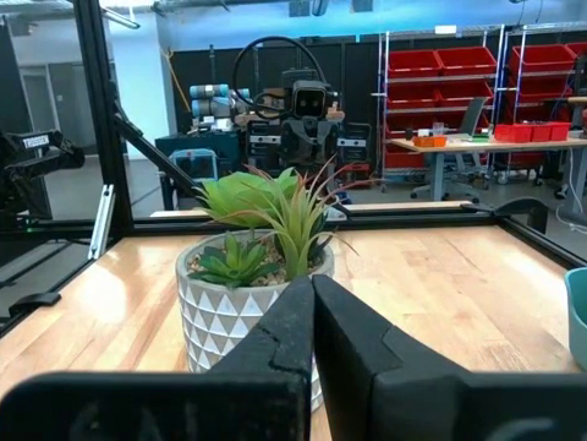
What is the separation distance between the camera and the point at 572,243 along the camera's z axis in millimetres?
2598

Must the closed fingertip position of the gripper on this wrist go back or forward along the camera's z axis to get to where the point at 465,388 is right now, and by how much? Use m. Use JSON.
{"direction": "back", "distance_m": 0.073}

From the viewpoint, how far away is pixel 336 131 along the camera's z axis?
1.883 ft

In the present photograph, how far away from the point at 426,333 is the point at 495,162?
145.77 inches

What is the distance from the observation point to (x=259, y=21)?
410.5 cm

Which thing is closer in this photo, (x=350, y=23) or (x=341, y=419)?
(x=341, y=419)

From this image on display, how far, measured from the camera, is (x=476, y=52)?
3.433 meters

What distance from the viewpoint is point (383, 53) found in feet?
11.638

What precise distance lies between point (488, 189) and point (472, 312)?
11.668ft

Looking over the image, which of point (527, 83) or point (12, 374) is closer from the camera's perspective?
point (12, 374)

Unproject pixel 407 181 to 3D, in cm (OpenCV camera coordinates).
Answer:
(103.9, -35.4, 368.8)

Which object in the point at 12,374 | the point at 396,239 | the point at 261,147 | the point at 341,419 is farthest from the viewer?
the point at 396,239

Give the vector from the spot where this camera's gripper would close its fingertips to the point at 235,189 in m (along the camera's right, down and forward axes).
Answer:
(-0.049, -0.043, 0.198)

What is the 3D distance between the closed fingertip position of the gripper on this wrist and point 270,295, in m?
0.162

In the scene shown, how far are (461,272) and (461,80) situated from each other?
132.89 inches

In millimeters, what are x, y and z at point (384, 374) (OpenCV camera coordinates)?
(13, 22, 58)

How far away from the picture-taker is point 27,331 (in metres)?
0.442

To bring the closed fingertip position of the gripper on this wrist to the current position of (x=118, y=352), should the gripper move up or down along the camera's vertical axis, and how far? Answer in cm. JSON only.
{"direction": "down", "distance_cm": 12.0}

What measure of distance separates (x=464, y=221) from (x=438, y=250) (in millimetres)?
132

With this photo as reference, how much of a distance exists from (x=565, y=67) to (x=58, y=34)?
4260 mm

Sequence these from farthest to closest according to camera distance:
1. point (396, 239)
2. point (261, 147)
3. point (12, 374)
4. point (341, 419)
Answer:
point (396, 239), point (261, 147), point (12, 374), point (341, 419)

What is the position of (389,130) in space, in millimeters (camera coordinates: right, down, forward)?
(859, -812, 3624)

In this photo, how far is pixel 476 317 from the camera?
463 mm

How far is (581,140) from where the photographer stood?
2537mm

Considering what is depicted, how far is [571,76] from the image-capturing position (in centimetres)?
310.5

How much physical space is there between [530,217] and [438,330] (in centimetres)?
40.4
